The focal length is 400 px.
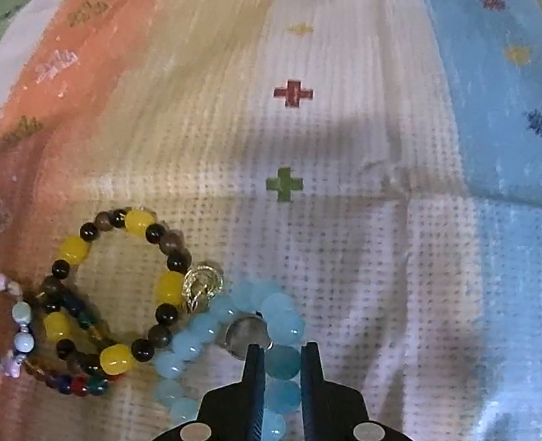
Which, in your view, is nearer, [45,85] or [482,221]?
[482,221]

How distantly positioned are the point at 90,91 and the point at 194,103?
0.086 m

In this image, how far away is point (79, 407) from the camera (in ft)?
0.489

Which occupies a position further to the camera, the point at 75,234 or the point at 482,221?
the point at 75,234

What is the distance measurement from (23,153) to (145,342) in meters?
0.166

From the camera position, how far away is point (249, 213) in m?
0.175

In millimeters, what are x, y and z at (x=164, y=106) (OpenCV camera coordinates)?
(-61, -66, 215)

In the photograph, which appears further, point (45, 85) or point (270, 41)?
point (45, 85)

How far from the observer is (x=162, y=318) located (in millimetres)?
155

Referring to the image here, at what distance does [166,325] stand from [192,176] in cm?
7.2

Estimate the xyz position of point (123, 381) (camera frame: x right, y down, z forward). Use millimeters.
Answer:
(-64, 67, 151)

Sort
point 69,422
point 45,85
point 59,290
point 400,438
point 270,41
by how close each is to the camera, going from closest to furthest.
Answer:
point 400,438 < point 69,422 < point 59,290 < point 270,41 < point 45,85

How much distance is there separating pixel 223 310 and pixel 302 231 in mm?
47

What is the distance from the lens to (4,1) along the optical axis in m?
0.366

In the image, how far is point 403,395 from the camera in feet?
0.434

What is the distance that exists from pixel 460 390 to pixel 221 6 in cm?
27.8

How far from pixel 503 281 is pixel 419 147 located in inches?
2.92

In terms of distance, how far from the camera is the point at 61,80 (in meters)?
0.250

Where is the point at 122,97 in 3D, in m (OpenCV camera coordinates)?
(-0.092, -0.078, 0.227)

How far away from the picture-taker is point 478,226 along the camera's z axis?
157mm

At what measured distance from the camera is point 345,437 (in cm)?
7.5

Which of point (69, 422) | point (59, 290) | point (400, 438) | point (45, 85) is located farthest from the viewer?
point (45, 85)

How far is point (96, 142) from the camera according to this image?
21.3 centimetres
